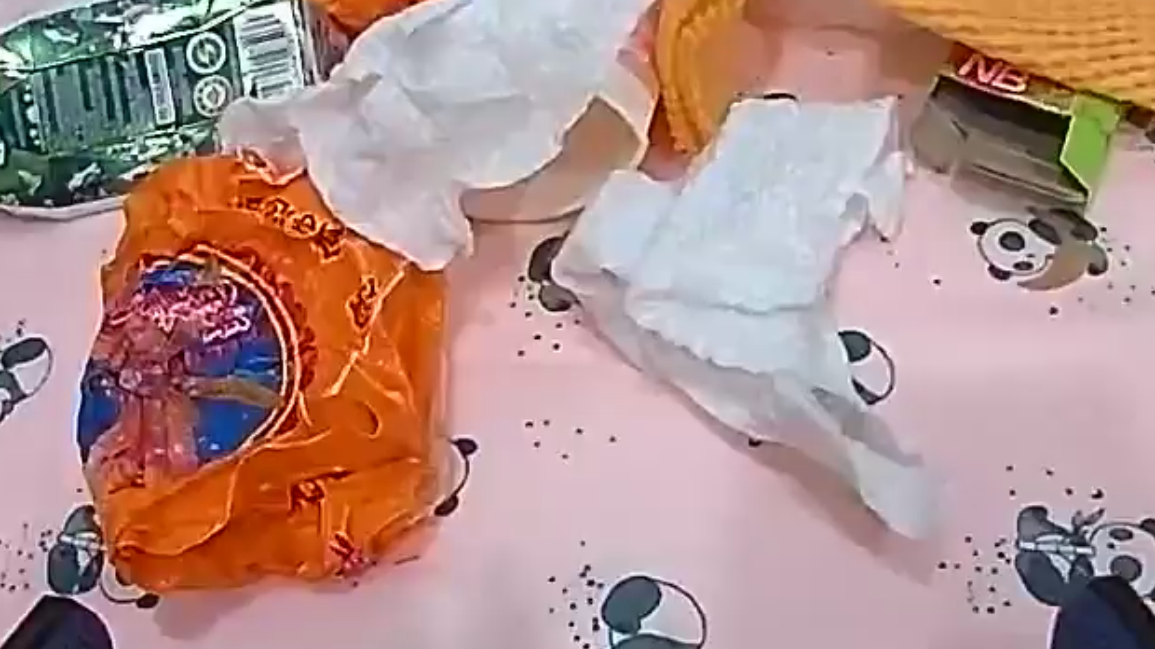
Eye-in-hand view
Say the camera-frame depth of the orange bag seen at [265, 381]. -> 25.8 centimeters
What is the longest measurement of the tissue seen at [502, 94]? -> 9.1 centimeters
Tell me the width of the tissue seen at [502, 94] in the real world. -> 6.0 centimeters
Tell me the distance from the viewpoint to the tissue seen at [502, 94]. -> 26.8 centimeters
